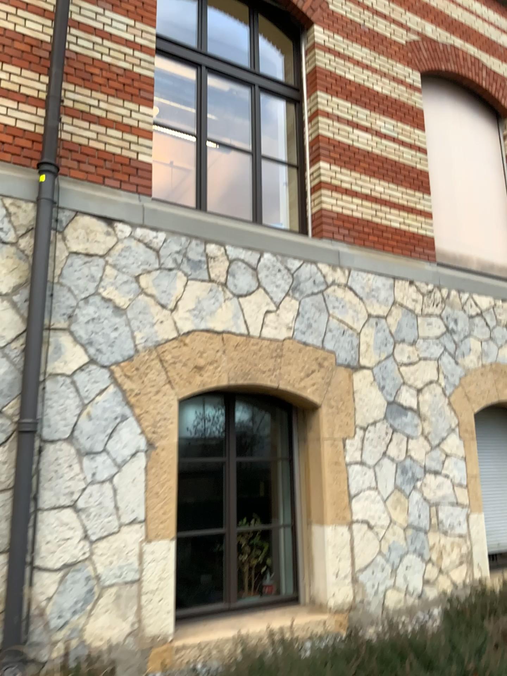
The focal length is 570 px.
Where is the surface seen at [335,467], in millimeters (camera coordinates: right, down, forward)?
(694, 1144, 4734)

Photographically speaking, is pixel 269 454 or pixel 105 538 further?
pixel 269 454

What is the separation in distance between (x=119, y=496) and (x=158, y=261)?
1730 millimetres

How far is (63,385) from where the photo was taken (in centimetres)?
373

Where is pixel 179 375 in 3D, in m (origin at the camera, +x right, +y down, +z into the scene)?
(-0.54, 0.33, 4.19)

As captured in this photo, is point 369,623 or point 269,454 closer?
point 369,623

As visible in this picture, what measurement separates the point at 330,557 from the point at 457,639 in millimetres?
1795

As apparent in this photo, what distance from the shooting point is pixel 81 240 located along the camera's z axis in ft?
13.3

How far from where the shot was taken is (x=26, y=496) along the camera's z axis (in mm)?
3463

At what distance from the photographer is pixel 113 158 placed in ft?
14.5

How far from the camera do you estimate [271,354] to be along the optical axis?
15.2ft

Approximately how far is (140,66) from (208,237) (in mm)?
1554

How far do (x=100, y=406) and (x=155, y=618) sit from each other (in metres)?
1.43

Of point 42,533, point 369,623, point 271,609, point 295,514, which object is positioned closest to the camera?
point 369,623

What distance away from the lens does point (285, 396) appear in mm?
4738

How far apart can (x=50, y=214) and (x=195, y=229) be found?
1127 millimetres

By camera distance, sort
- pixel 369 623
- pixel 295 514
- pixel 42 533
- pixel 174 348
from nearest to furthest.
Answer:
pixel 369 623
pixel 42 533
pixel 174 348
pixel 295 514

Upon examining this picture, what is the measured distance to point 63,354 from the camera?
3.78 metres

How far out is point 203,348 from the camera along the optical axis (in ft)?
14.2

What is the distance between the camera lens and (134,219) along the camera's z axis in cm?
430

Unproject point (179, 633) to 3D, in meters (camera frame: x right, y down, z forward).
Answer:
(-0.52, 2.17, 4.04)

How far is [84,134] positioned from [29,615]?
3309 mm
